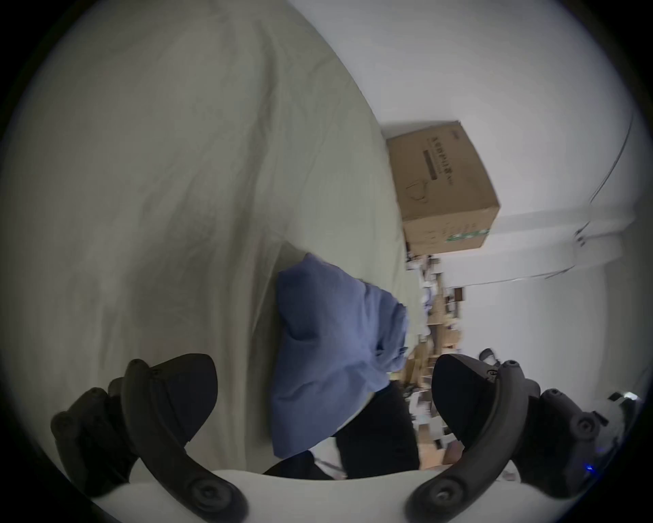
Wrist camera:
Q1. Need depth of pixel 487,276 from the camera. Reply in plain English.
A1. Its depth is about 2228 mm.

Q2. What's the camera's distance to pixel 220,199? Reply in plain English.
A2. The camera is 136 mm from pixel 220,199.

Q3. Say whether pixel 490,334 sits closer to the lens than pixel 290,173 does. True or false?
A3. False.

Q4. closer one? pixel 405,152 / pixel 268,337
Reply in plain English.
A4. That's pixel 268,337.

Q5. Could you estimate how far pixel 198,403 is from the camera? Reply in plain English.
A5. I'd say 56 mm.

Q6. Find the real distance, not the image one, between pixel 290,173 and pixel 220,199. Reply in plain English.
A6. 113 mm

